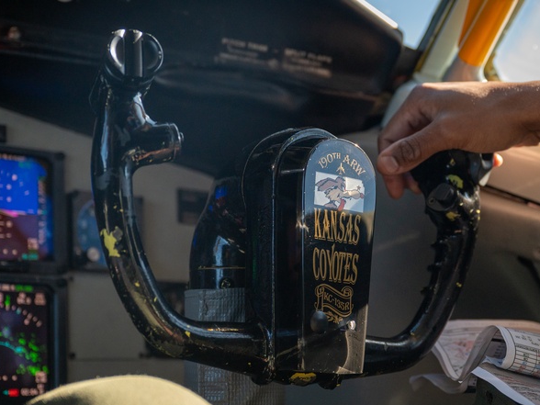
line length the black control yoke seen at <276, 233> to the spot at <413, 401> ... 0.44 metres
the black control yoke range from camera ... 0.98 metres
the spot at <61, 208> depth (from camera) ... 1.51 metres
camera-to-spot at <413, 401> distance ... 1.36 metres
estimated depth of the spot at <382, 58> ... 1.56 metres
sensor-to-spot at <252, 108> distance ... 1.54 metres
